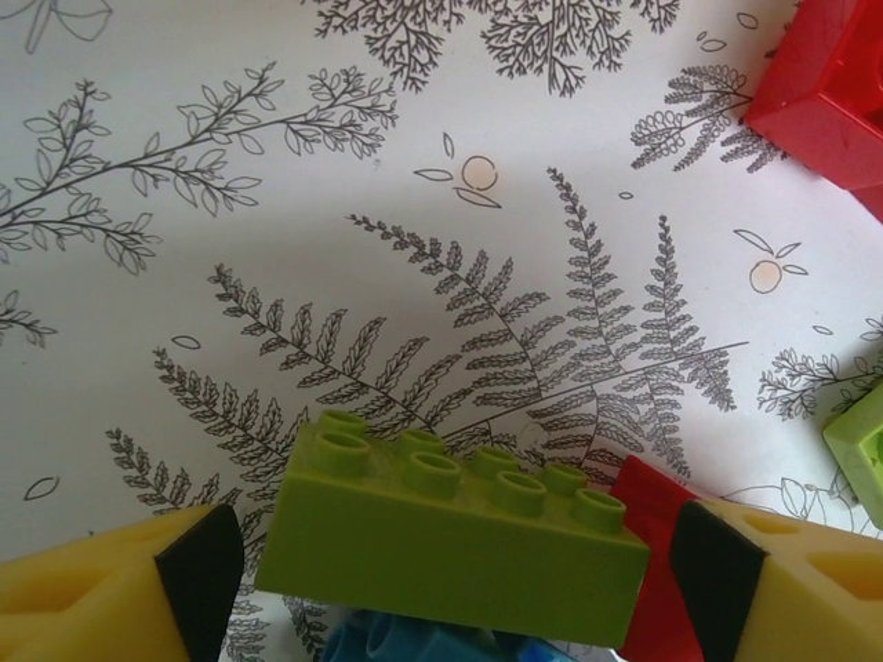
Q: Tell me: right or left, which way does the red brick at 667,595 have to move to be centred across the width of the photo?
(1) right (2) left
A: (2)
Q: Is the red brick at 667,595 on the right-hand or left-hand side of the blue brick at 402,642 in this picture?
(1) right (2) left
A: (1)
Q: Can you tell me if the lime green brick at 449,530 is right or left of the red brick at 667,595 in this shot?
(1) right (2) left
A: (2)
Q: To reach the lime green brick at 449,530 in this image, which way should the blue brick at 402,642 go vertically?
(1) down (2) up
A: (2)
